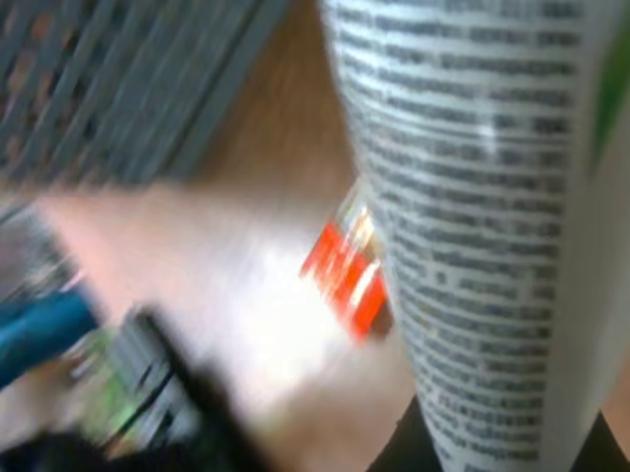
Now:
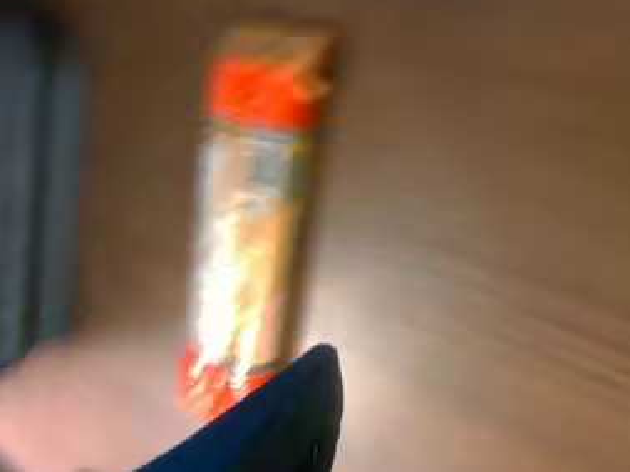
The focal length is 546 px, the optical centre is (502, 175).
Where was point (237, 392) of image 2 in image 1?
[372, 285]
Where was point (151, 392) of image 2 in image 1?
[261, 255]
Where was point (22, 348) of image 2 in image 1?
[159, 170]
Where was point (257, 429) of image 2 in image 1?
on the gripper
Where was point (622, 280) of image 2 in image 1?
out of view
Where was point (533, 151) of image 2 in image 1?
out of view
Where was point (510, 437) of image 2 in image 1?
out of view
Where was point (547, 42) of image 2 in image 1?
out of view
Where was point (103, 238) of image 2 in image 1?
[271, 103]
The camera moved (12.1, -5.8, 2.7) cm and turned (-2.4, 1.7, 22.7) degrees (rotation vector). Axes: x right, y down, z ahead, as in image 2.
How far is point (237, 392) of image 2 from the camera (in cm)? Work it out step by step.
Match in image 1: (372, 285)
Lens distortion: small
With the camera's turn undone = (372, 285) rotated by (2.4, -1.7, -22.7) degrees = (405, 307)
Parallax in x = 405 - 237 = 168 px
Pixels from centre = 405 - 502 = -97 px
Depth = (focal length * move right - pixels from centre * move ahead) / parallax = (546 * 12.1 - (-97) * 2.7) / 168 = (6606.6 - (-261.9)) / 168 = 6868.5 / 168 = 40.9 cm
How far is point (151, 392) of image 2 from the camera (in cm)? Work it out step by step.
Match in image 1: (261, 255)
Lens distortion: small
With the camera's turn undone = (261, 255) rotated by (2.4, -1.7, -22.7) degrees = (290, 323)
Parallax in x = 290 - 151 = 139 px
Pixels from centre = 290 - 502 = -212 px
Depth = (focal length * move right - pixels from centre * move ahead) / parallax = (546 * 12.1 - (-212) * 2.7) / 139 = (6606.6 - (-572.4)) / 139 = 7179 / 139 = 51.6 cm
